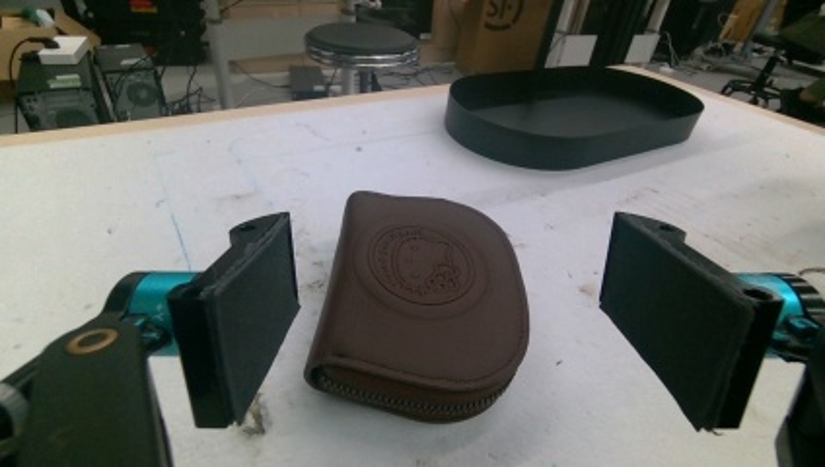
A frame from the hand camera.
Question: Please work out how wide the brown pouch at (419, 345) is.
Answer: 8.4 centimeters.

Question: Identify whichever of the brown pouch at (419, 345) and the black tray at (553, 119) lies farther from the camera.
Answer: The black tray.

